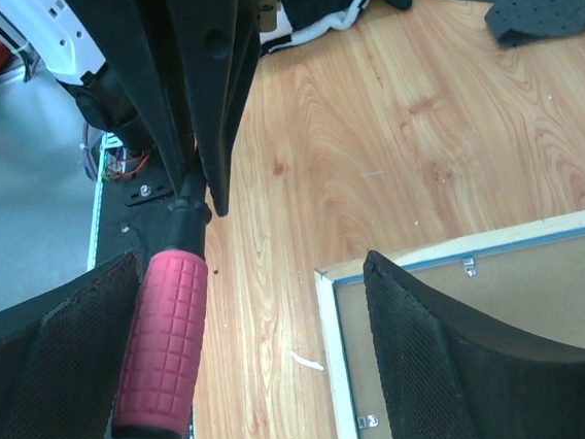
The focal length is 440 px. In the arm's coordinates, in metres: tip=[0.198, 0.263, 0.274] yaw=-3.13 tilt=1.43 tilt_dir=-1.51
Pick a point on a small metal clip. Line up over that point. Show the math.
Small metal clip: at (368, 420)
Where the gripper would land: (351, 383)
Error right in the image ≈ 0.010 m
Error up in the image ≈ -0.027 m
Image right, in the arm's axes = (cos(yaw), sin(yaw)) = (cos(-3.13), sin(-3.13)) = (-1.000, -0.012)
Image up, in the arm's axes = (-sin(yaw), cos(yaw)) = (0.012, -1.000)
Move = error right × image right + error up × image up = 0.010 × (-1.000, -0.012) + (-0.027) × (0.012, -1.000) = (-0.010, 0.027) m
Goal = tip + move = (0.198, 0.263) + (-0.010, 0.027) = (0.188, 0.290) m
Distance to move = √((-0.010)² + 0.027²) = 0.029 m
Already lined up (within 0.02 m)? 0.029 ≥ 0.02, so no
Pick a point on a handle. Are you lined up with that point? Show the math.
Handle: at (162, 353)
Where the gripper would land: (351, 383)
Error right in the image ≈ -0.020 m
Error up in the image ≈ -0.033 m (measured in the arm's xy plane; from this camera angle, the point appears above the landing spot)
Image right, in the arm's axes = (cos(yaw), sin(yaw)) = (cos(-3.13), sin(-3.13)) = (-1.000, -0.012)
Image up, in the arm's axes = (-sin(yaw), cos(yaw)) = (0.012, -1.000)
Move = error right × image right + error up × image up = -0.020 × (-1.000, -0.012) + (-0.033) × (0.012, -1.000) = (0.020, 0.033) m
Goal = tip + move = (0.198, 0.263) + (0.020, 0.033) = (0.218, 0.296) m
Distance to move = √(0.020² + 0.033²) = 0.039 m
Lined up (within 0.02 m)? 0.039 ≥ 0.02, so no
